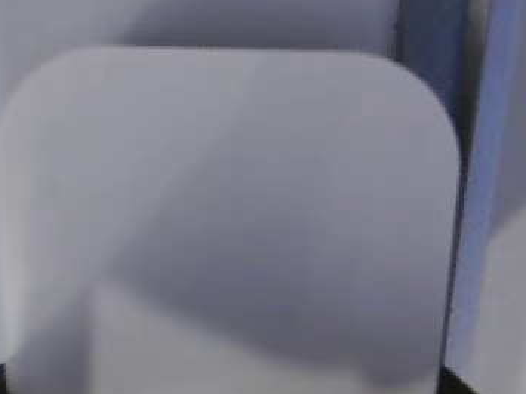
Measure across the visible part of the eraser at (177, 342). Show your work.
True size ≈ 5.9 cm
Edges: (20, 341), (441, 344)
Apparent size = √((441 − 20)² + (344 − 341)²) = 421 px
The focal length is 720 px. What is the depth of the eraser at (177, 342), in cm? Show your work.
Distance from the camera = focal length × true size / apparent size = 720 × 5.9 / 421 = 10.1 cm
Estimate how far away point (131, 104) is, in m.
0.094
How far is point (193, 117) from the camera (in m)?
0.094
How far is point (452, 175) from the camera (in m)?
0.095
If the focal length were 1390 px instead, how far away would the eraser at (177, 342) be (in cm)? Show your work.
Distance from the camera = focal length × true size / apparent size = 1390 × 5.9 / 421 = 19.5 cm
